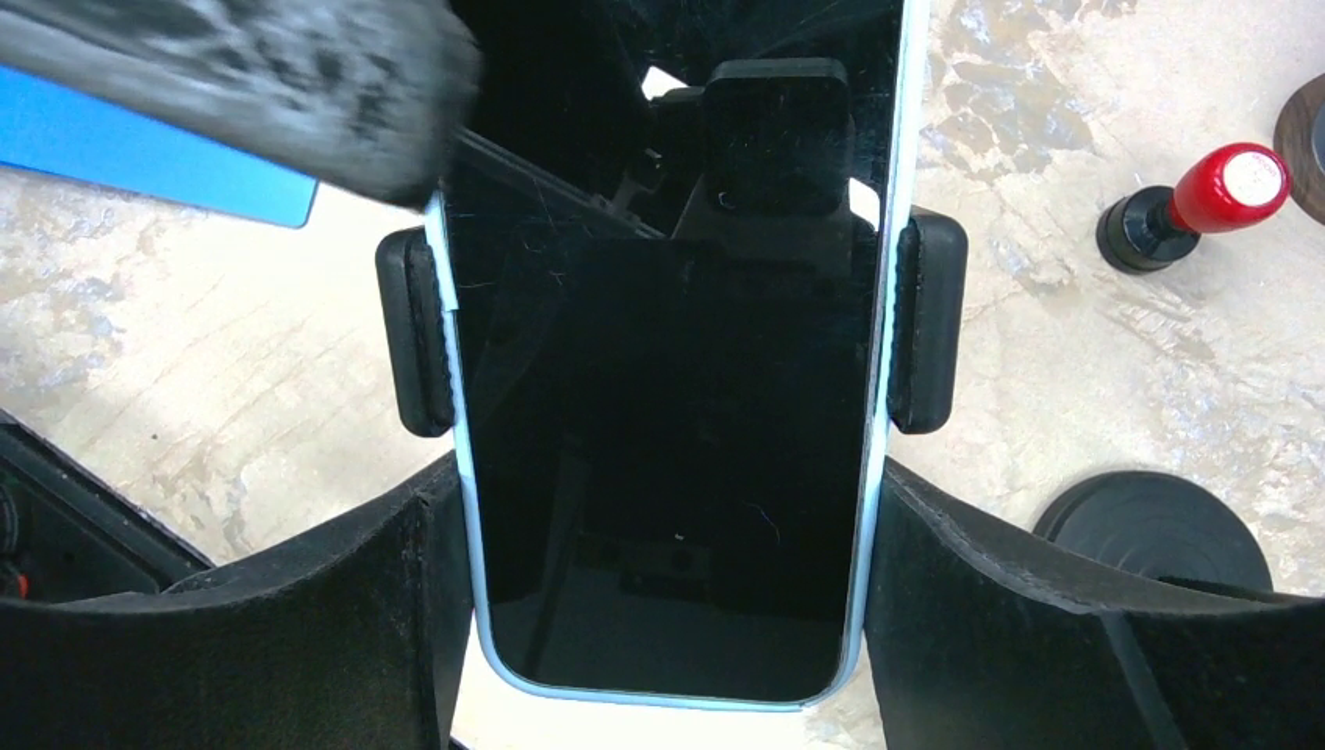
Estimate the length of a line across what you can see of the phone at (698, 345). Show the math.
Real span ≈ 7.4 cm
Edge pixels: (444, 325), (890, 361)
Span in the image = √((890 − 444)² + (361 − 325)²) = 447 px
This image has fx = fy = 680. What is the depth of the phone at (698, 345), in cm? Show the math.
Depth = focal length × real span ÷ span in the image = 680 × 7.4 ÷ 447 = 11.3 cm
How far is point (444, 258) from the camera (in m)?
0.111
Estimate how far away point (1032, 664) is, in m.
0.069
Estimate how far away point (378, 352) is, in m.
0.351
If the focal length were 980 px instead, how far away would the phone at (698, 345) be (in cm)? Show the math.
Depth = focal length × real span ÷ span in the image = 980 × 7.4 ÷ 447 = 16.2 cm
